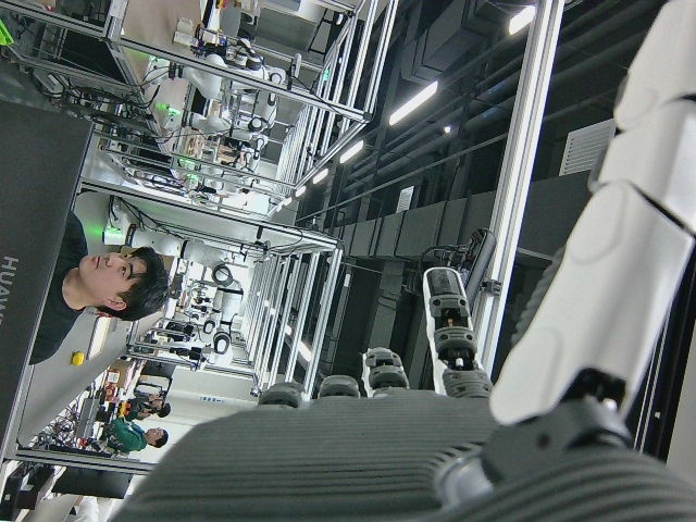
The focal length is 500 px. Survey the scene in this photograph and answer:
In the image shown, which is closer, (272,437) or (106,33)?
(272,437)

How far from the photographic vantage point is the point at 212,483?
0.15 m

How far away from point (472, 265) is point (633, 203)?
1.566 feet

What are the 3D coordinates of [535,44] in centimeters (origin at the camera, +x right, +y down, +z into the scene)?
(26.0, -30.9, 70.4)

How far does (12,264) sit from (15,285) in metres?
0.03

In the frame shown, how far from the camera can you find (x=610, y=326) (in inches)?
5.75

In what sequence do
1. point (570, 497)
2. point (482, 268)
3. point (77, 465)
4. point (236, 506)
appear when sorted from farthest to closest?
point (77, 465) > point (482, 268) > point (236, 506) > point (570, 497)

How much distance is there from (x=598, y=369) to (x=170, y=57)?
242.9 centimetres

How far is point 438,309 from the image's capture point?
29.6 centimetres

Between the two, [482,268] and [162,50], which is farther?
[162,50]

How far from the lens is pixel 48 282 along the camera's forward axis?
2.292 feet

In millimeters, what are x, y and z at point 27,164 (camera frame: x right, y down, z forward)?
(-446, -138, 696)

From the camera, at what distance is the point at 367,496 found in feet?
0.47

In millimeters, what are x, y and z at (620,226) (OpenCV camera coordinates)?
(82, -11, 152)

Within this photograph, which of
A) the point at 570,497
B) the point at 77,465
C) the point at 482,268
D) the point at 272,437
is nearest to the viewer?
the point at 570,497

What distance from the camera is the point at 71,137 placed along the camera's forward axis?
0.71 metres

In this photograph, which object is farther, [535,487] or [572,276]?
[572,276]

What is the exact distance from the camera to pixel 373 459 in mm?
158

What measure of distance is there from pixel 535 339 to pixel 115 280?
1.40 m

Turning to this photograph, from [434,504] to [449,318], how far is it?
156 mm

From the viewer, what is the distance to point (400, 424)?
0.18m

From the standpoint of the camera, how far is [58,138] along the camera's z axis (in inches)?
27.84

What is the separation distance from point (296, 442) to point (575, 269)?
10.5 centimetres
